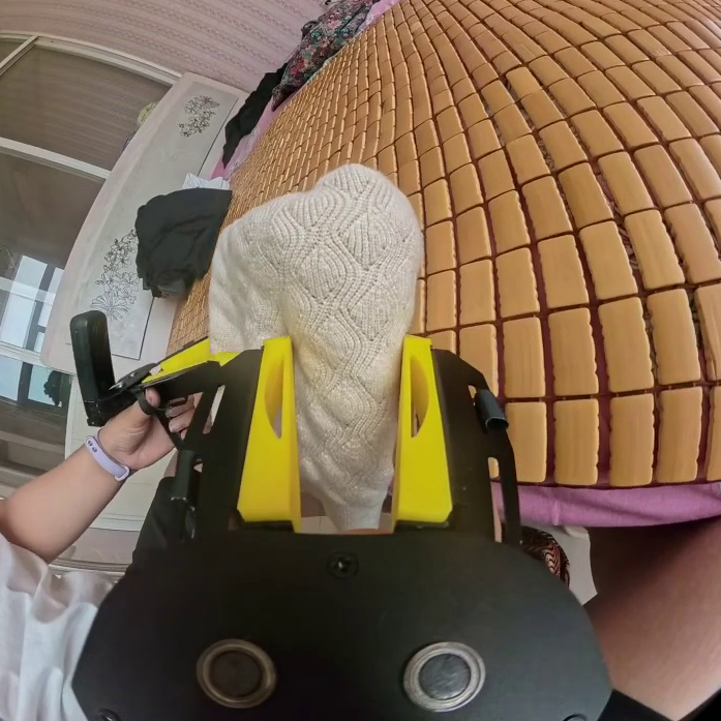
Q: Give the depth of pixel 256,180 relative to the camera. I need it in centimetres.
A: 59.3 cm
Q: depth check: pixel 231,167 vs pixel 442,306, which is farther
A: pixel 231,167
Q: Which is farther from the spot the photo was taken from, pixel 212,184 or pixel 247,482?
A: pixel 212,184
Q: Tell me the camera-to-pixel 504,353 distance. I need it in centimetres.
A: 14.3 cm
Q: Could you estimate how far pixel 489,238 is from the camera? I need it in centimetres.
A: 15.8 cm
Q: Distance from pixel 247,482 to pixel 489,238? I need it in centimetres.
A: 17.6 cm
